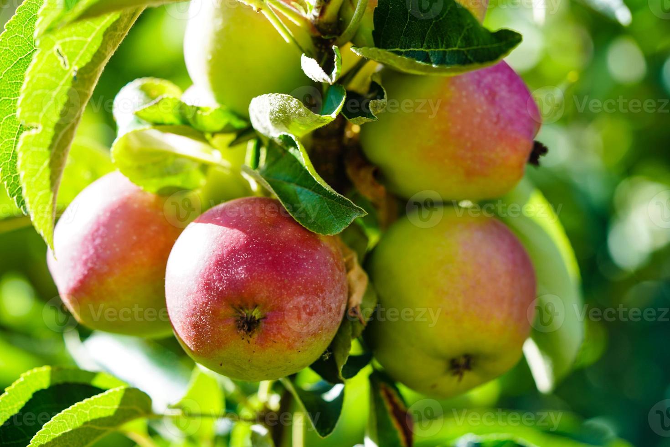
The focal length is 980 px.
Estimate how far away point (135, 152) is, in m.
0.37
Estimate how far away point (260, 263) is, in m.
0.32
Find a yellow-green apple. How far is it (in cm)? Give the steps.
Pixel: (450, 301)
Opposite edges: (433, 395), (465, 210)
Span in pixels = sqrt((465 - 433)**2 + (395 - 210)**2) = 188 px
Physical span ~ 7.4 cm
Distance from the camera = focal length * physical span / span in pixels = 980 * 7.4 / 188 = 38.6 cm
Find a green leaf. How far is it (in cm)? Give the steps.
Pixel: (59, 104)
Opposite edges: (35, 227), (90, 20)
Span in pixels = sqrt((90 - 35)**2 + (227 - 20)**2) = 214 px
Physical span ~ 6.8 cm
Distance from the camera = focal length * physical span / span in pixels = 980 * 6.8 / 214 = 31.1 cm
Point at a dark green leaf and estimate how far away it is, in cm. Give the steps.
Pixel: (304, 189)
Opposite edges: (265, 151), (344, 228)
Span in pixels = sqrt((344 - 265)**2 + (228 - 151)**2) = 110 px
Physical span ~ 3.7 cm
Distance from the camera = focal length * physical span / span in pixels = 980 * 3.7 / 110 = 33.0 cm
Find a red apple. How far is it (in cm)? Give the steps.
Pixel: (254, 290)
Opposite edges: (180, 236), (327, 345)
Span in pixels = sqrt((327 - 180)**2 + (345 - 236)**2) = 183 px
Physical span ~ 6.1 cm
Distance from the camera = focal length * physical span / span in pixels = 980 * 6.1 / 183 = 32.7 cm
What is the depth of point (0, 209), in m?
0.45
